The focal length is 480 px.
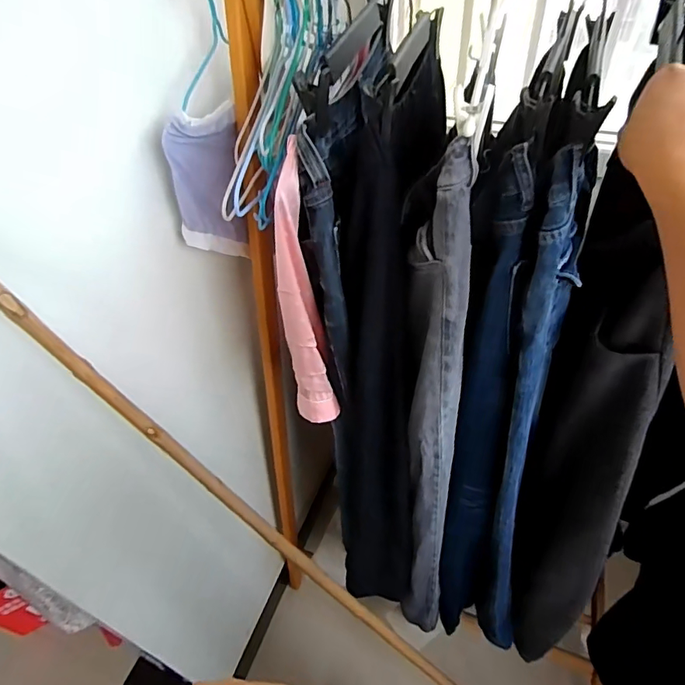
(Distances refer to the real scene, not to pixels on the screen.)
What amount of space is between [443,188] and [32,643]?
1376mm

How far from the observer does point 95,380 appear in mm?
454

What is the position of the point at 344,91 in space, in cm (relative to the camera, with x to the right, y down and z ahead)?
(0.2, -27.5, 51.5)

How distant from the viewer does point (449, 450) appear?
71.6 cm

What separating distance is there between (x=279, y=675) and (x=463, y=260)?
119.0 centimetres

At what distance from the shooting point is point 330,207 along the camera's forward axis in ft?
1.703

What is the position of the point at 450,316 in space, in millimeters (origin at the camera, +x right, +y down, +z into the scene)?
(121, -29, 532)

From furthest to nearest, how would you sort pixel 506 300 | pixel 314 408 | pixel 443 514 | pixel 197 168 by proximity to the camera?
pixel 443 514 → pixel 314 408 → pixel 197 168 → pixel 506 300

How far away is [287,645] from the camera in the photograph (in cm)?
124.4

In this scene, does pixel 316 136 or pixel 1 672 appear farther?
pixel 1 672

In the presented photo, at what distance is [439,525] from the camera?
0.832m

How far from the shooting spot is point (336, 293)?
0.579 meters

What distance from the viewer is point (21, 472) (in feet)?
1.610

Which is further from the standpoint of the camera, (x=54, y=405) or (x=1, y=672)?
(x=1, y=672)

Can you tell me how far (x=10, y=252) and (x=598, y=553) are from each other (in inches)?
30.99

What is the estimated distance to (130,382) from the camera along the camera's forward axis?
65.1 centimetres

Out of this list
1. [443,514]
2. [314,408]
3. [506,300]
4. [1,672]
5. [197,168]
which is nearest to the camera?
[506,300]

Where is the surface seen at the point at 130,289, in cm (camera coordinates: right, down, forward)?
(-27.3, -6.9, 60.6)

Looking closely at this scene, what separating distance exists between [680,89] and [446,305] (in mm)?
266

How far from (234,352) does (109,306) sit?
10.92 inches

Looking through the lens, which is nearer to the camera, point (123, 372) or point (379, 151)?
point (379, 151)

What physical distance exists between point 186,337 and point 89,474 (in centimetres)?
22.8

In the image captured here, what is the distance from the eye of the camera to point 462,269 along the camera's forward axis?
49.7cm
